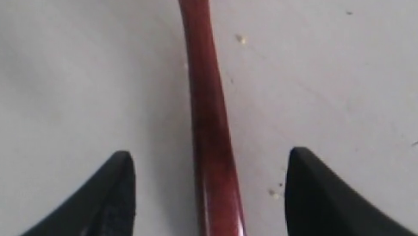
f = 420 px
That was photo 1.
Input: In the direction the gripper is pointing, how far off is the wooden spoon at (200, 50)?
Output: 27mm
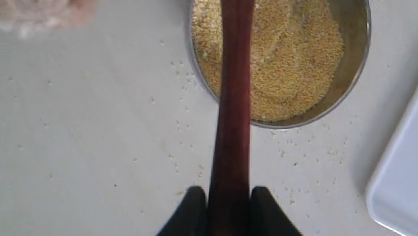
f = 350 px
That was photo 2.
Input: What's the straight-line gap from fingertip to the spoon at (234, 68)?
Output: 49mm
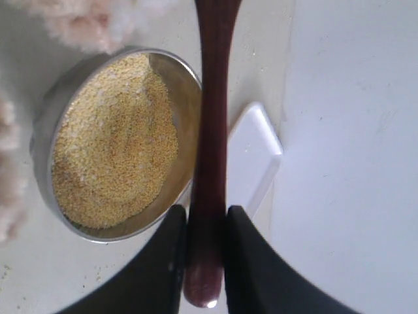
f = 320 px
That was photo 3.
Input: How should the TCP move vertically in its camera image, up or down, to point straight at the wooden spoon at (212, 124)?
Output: Up
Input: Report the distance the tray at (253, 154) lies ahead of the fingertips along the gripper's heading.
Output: 360mm
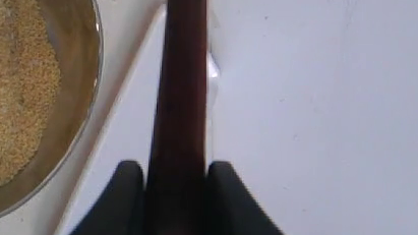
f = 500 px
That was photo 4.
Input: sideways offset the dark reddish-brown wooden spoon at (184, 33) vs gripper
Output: 2mm to the right
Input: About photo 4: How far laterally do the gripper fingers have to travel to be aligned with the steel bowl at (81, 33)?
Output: 51mm to the left
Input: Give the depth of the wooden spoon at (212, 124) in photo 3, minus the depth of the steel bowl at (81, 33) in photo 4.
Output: -177mm
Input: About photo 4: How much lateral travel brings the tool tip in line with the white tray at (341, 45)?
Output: 167mm to the right
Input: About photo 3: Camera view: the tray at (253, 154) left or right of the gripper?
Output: Right
